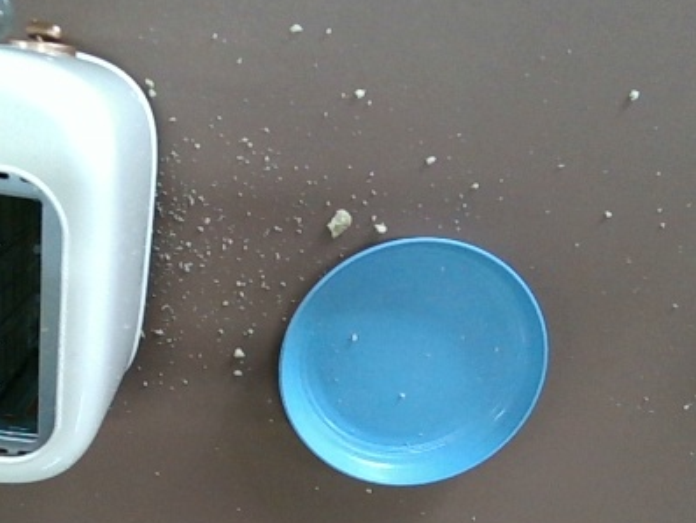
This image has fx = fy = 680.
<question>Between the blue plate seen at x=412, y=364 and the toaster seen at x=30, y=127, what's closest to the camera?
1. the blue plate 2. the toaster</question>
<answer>2</answer>
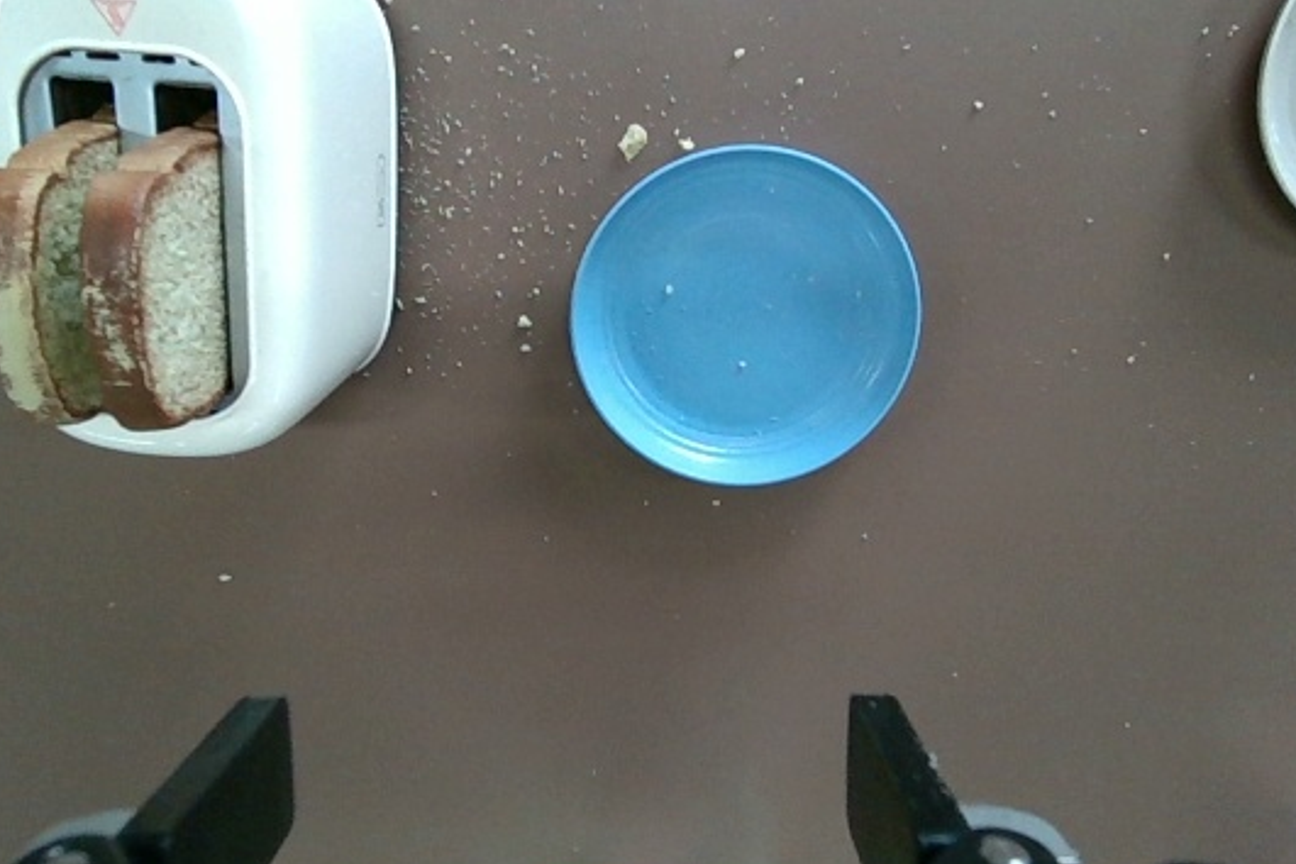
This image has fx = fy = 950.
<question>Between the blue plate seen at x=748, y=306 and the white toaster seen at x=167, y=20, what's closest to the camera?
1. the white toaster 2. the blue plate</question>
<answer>1</answer>
